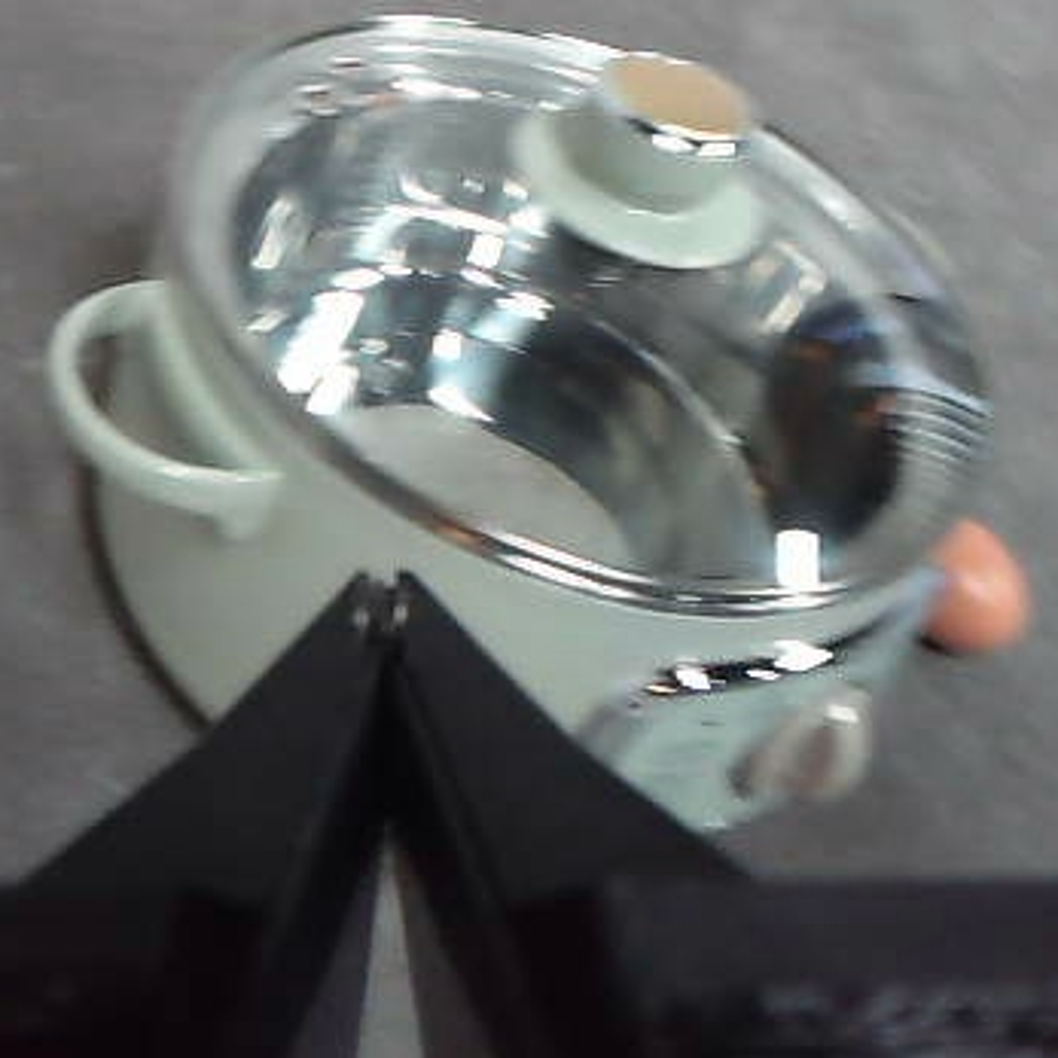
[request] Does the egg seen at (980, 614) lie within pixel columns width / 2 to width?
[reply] yes
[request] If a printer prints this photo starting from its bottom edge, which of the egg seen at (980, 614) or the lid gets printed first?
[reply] the egg
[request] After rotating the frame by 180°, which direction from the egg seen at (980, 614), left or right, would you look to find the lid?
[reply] right
